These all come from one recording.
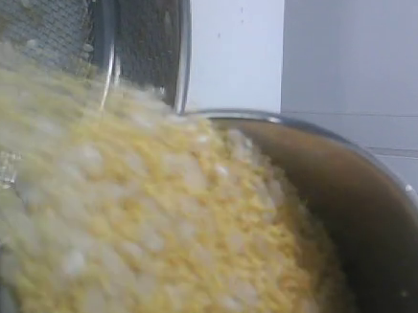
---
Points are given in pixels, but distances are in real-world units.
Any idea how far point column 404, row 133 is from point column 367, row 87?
about 10.8cm
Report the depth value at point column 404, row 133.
about 83.5cm
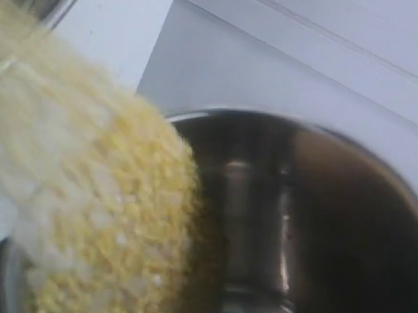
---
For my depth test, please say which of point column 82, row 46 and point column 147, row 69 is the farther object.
point column 147, row 69
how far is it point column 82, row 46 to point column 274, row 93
about 62.3cm
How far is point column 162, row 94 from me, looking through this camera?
about 98.0cm
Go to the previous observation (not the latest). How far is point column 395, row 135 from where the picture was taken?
about 84.4cm
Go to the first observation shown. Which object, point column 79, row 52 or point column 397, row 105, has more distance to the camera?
point column 397, row 105
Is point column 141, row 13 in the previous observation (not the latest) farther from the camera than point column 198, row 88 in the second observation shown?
no
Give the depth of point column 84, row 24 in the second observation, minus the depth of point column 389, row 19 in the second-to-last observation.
-51.3cm
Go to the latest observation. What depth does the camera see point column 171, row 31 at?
about 95.9cm
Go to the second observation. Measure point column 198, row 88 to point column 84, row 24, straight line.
about 64.4cm
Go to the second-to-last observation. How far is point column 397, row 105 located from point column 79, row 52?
about 72.7cm
